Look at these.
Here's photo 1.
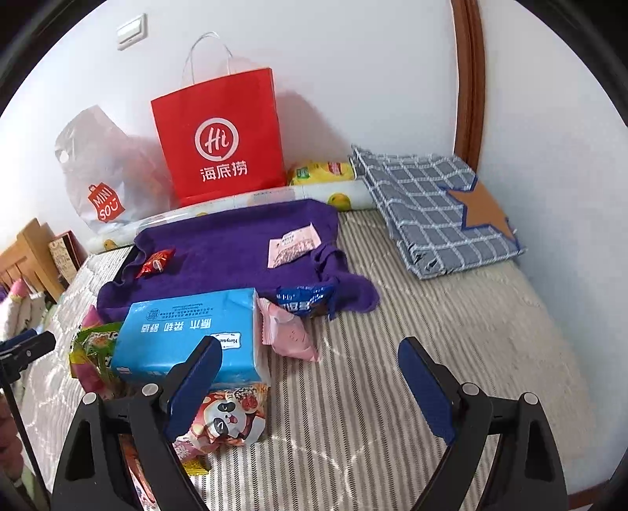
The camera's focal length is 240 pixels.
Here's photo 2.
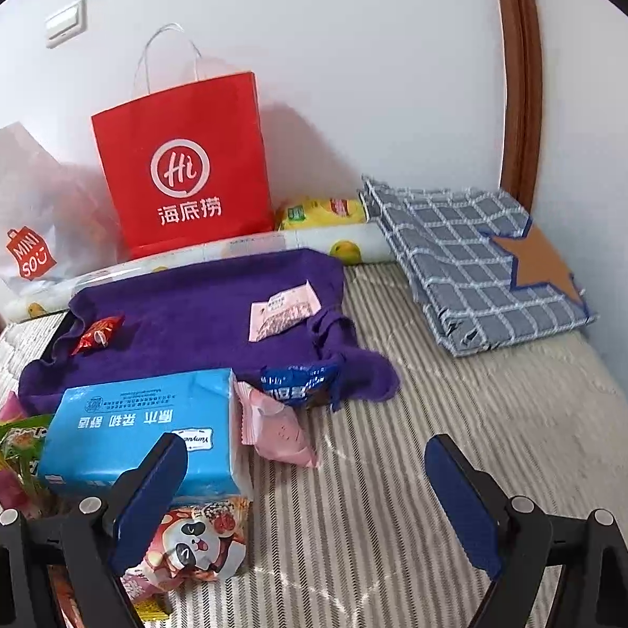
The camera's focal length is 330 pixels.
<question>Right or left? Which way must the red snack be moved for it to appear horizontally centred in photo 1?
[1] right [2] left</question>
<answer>1</answer>
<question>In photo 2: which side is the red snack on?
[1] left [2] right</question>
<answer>1</answer>
